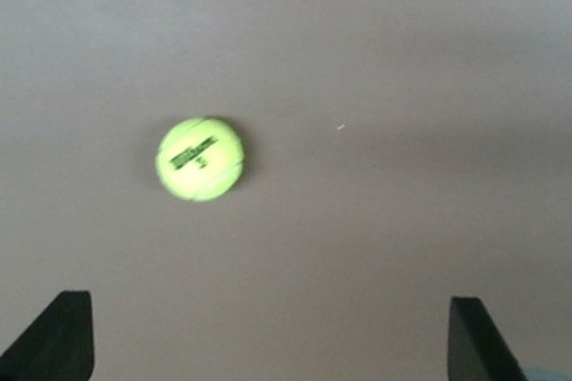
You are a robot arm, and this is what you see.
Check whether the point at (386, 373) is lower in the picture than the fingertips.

yes

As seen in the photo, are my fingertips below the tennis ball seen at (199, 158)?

yes

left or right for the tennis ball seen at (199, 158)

left

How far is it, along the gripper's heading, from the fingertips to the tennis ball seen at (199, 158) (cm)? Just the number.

32.0

